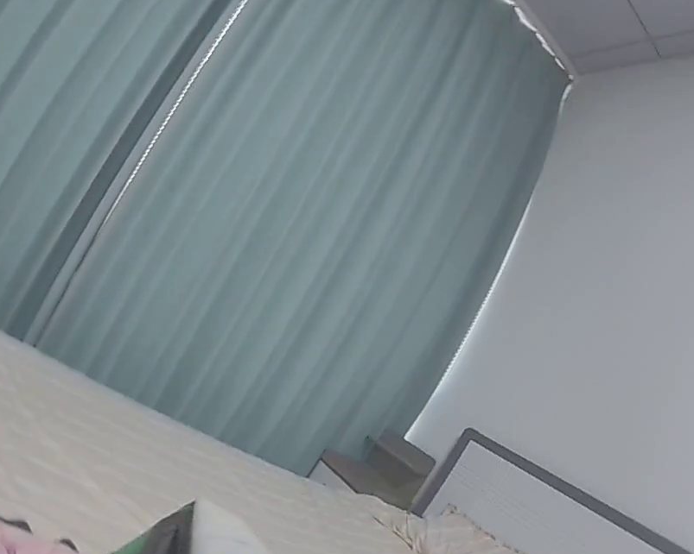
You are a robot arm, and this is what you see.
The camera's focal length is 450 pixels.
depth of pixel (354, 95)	5.8 feet
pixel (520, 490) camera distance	5.3 feet
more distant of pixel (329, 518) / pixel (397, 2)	Pixel (397, 2)
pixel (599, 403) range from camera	5.3 feet
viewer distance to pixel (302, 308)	5.7 feet
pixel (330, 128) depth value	5.6 feet
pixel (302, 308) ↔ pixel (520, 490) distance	3.6 feet
